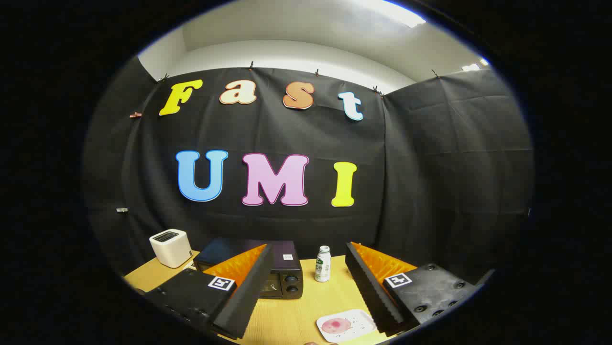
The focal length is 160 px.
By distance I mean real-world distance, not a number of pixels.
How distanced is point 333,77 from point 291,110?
0.648 metres

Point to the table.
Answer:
(287,321)

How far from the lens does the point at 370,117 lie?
110.9 cm

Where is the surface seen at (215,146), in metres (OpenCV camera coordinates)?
(-0.525, -0.204, 0.744)

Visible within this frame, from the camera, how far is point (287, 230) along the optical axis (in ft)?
2.717

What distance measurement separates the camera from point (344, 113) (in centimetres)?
103.7

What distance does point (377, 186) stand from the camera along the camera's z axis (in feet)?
3.456

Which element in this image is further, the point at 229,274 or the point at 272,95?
the point at 272,95

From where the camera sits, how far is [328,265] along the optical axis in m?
0.501

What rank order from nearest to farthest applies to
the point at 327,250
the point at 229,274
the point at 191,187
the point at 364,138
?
the point at 229,274 < the point at 327,250 < the point at 191,187 < the point at 364,138

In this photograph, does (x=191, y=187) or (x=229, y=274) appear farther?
(x=191, y=187)

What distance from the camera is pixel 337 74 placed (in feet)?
3.717

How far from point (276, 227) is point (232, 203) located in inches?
11.09

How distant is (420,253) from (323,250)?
2.406 feet

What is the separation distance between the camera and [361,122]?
1074 millimetres

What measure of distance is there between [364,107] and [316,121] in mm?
495

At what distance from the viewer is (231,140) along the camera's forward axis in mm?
777

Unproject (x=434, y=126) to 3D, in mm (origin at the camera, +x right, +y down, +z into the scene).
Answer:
(818, -391, 727)
